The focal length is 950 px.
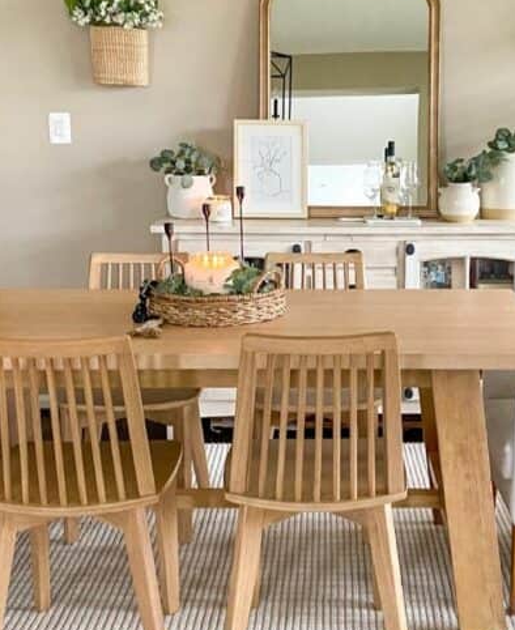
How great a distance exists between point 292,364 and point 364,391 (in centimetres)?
61

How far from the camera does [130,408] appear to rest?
213 cm

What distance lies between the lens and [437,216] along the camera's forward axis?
4.15 metres

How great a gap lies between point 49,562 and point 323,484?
0.95m

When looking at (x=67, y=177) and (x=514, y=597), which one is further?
(x=67, y=177)

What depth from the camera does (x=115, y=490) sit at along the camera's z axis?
226 cm

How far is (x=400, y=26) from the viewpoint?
404 cm

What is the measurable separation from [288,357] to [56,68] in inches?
106

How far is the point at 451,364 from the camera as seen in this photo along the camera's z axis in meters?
2.25

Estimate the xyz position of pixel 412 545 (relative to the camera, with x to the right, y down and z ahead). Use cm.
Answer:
(47, 70, 291)

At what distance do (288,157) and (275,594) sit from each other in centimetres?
205

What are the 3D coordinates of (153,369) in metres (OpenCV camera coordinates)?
(-0.25, 0.13, 2.31)

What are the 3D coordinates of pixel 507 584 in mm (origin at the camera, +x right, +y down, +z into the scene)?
(703, 755, 2659)

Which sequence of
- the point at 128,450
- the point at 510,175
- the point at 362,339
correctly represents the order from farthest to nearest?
the point at 510,175, the point at 128,450, the point at 362,339

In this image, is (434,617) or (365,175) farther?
(365,175)

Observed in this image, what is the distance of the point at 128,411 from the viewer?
213 cm

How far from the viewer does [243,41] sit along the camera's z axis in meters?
4.15

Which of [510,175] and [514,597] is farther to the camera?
[510,175]

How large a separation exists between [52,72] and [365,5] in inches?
55.6

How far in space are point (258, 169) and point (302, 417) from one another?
2.23 m

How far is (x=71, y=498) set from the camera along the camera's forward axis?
2.21 m

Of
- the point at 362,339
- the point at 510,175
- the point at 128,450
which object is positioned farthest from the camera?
the point at 510,175

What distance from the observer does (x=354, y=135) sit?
13.6 feet
